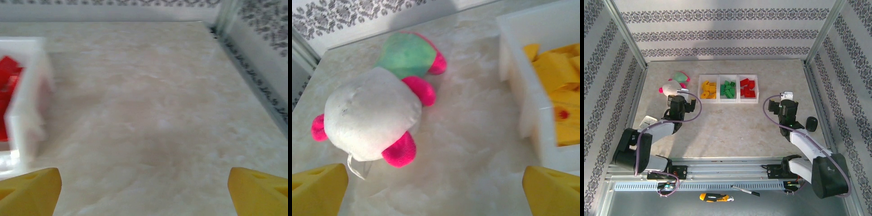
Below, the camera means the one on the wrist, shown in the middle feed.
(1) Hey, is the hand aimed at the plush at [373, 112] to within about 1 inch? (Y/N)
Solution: N
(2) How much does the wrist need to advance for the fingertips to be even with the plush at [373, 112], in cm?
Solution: 9 centimetres
